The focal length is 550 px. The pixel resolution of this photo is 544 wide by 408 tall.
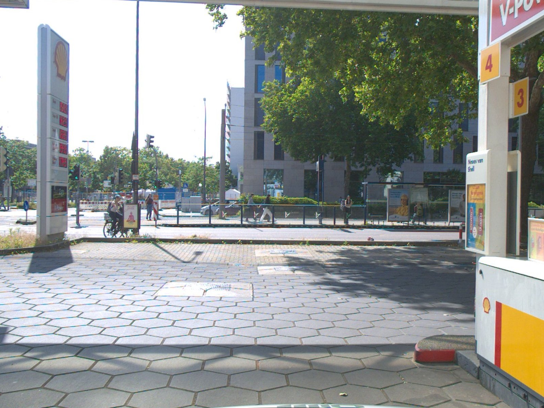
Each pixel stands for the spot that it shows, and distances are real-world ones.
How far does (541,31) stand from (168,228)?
26.4 meters

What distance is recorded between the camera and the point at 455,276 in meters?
11.3

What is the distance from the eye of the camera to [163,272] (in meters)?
11.6

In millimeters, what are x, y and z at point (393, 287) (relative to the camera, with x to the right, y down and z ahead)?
(2240, 1455, 10016)

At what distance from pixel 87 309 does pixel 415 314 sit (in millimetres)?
4492

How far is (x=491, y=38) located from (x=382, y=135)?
47.4 metres

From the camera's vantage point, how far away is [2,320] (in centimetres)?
692

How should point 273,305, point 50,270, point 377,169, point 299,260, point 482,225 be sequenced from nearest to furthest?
1. point 482,225
2. point 273,305
3. point 50,270
4. point 299,260
5. point 377,169

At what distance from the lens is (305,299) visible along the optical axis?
8.63 m

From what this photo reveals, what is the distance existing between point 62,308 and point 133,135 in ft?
45.7

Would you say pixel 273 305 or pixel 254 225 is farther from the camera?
pixel 254 225

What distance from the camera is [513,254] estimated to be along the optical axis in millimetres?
4818

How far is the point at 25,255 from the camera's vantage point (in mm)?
13444

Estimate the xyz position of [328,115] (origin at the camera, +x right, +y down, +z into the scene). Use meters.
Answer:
(6.36, -9.43, 61.12)

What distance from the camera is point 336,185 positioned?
68.2m

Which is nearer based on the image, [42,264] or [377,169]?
[42,264]

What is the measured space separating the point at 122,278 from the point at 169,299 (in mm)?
2424

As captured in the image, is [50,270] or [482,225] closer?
[482,225]

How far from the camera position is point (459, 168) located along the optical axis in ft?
224

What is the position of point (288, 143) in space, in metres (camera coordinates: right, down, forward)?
(1.71, -6.03, 57.91)

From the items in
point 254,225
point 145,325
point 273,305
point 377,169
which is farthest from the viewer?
point 377,169

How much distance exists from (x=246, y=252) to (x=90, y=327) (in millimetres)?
9157

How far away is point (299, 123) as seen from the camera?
180ft
